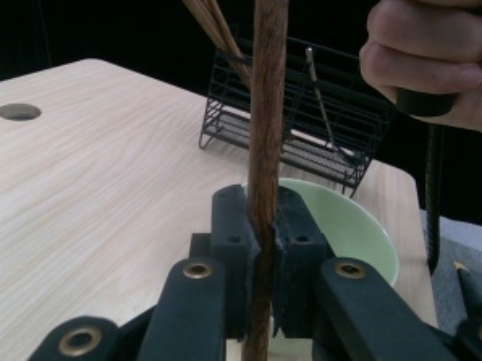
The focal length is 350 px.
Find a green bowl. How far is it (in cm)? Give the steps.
Location: (356, 237)
Endpoints: (313, 183), (393, 283)
Size in the image = √((393 - 313)² + (283 - 183)²) = 128 px
Real size ≈ 9.6 cm
Distance from the camera = focal length × real size / size in the image = 350 × 9.6 / 128 = 26.2 cm
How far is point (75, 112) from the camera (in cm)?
47.2
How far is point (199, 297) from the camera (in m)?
0.063
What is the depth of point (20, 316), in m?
0.234
